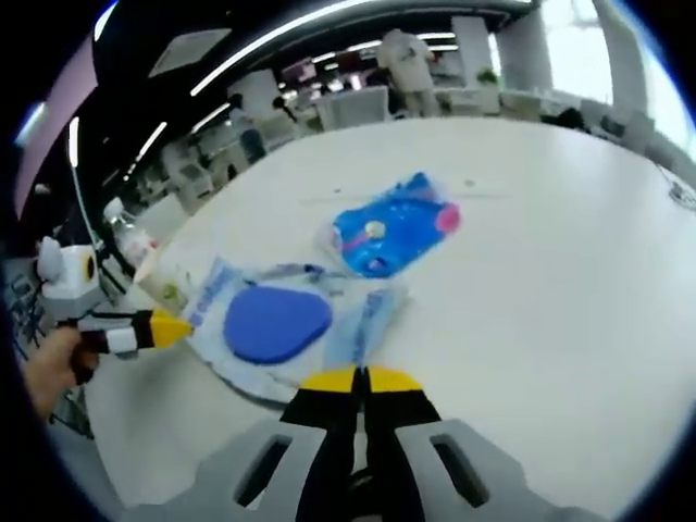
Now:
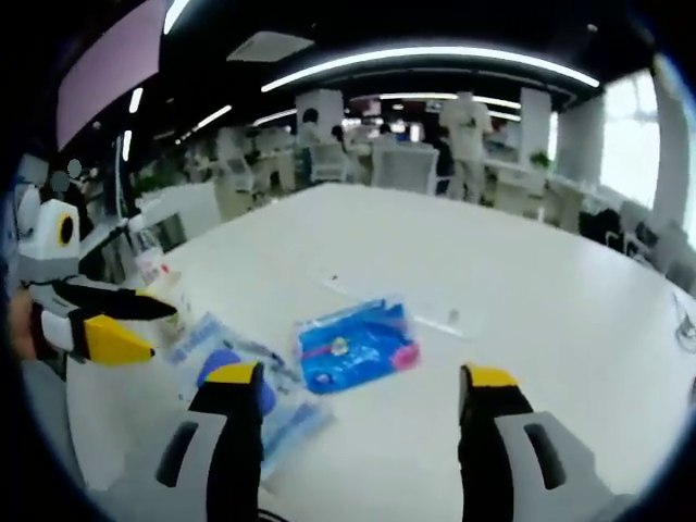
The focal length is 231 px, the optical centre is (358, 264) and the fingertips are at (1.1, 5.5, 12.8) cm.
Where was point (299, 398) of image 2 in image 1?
[359, 292]
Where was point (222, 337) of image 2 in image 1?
[241, 278]
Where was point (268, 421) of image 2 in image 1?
[334, 332]
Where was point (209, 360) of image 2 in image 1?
[232, 306]
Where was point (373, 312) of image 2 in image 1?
[395, 191]
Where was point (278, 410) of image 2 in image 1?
[341, 315]
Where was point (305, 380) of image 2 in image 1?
[356, 271]
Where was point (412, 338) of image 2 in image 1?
[446, 202]
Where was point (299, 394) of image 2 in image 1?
[357, 287]
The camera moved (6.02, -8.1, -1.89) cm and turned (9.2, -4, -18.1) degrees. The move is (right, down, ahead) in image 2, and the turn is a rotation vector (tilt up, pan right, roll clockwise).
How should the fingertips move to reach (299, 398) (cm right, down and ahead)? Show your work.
In image 1: (359, 292)
Lens distortion: too large to triangulate
Depth by eye ≈ 19.3 cm
Right of the camera ≈ -5.8 cm
Down from the camera ≈ 13.1 cm
Offset = (right, down, depth) − fingertips = (-5.8, 13.1, 19.3) − (1.1, 5.5, 12.8) = (-6.9, 7.6, 6.5) cm
Would the fingertips close on that exact spot? no
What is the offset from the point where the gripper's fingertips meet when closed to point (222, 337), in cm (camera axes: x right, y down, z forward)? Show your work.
In image 1: (241, 278)
Lens distortion: too large to triangulate
Depth by eye ≈ 25.3 cm
Right of the camera ≈ -17.9 cm
Down from the camera ≈ 9.5 cm
Offset = (right, down, depth) − fingertips = (-17.9, 9.5, 25.3) − (1.1, 5.5, 12.8) = (-19.0, 4.0, 12.5) cm
Would the fingertips close on that exact spot? no
